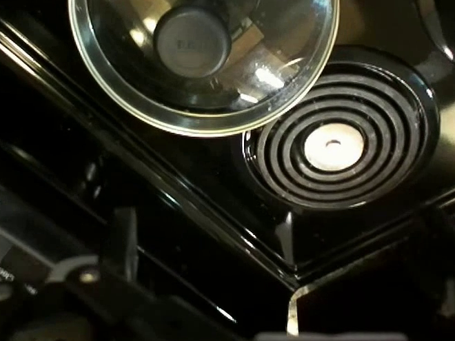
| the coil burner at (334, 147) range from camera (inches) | 18.2 |
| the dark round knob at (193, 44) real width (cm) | 5.1 |
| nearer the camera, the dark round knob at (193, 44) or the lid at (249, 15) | dark round knob |
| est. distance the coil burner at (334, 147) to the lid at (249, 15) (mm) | 145 |
